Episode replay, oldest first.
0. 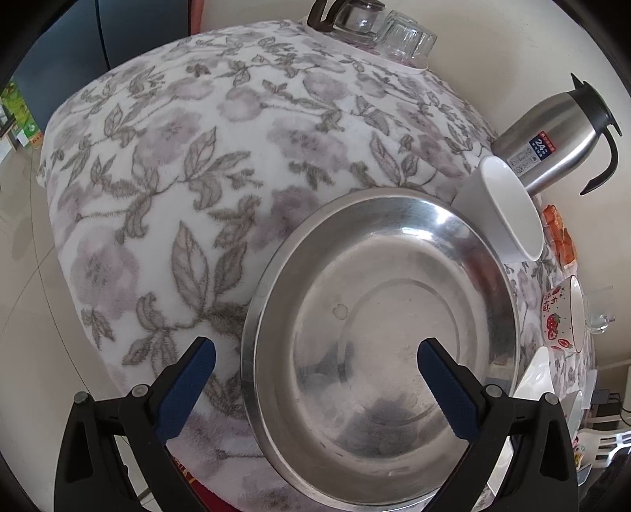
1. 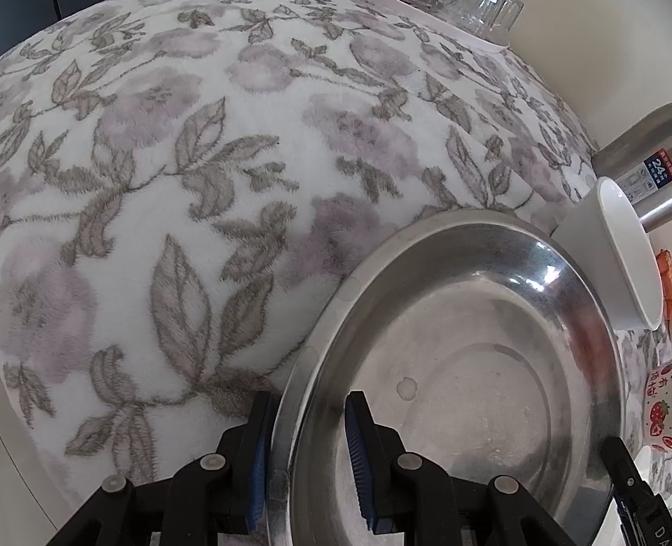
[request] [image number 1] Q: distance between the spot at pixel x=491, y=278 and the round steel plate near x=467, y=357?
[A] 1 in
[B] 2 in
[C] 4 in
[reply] [B]
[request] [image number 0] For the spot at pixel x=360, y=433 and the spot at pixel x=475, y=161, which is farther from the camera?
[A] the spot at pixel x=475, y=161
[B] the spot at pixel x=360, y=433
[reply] [A]
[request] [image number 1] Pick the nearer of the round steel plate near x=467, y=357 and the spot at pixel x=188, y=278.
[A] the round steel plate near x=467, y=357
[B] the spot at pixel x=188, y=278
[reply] [B]
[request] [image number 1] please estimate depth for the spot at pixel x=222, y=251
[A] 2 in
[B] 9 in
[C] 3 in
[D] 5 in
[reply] [D]
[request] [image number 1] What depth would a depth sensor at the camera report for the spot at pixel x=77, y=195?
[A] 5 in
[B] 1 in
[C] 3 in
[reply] [A]
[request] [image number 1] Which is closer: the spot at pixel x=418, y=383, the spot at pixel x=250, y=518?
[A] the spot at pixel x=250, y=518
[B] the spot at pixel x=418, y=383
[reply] [A]
